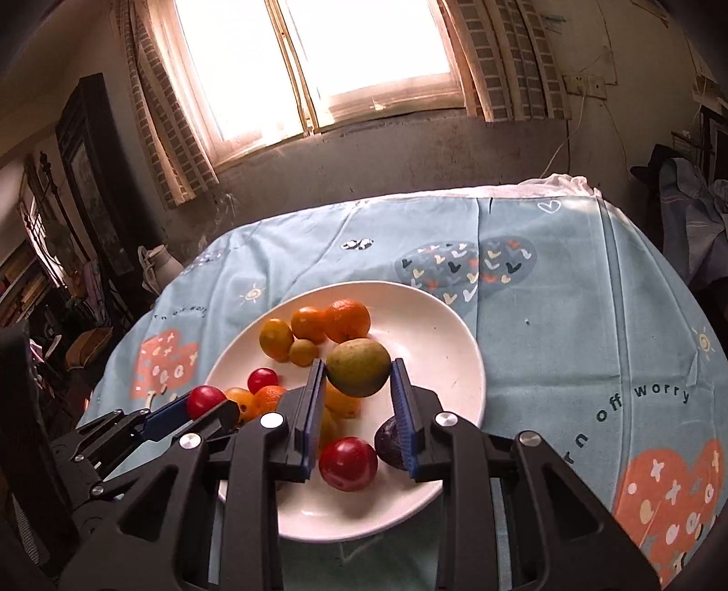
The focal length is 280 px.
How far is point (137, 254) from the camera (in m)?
1.159
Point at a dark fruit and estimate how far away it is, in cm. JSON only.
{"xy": [387, 446], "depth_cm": 16.3}
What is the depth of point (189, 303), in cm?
43.0
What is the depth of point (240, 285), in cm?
41.3
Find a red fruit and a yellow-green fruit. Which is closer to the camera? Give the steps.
Red fruit: at (347, 462), depth ~ 15.0 cm
Yellow-green fruit: at (357, 366), depth ~ 11.2 cm
Depths: 11.2 < 15.0
Closer: yellow-green fruit
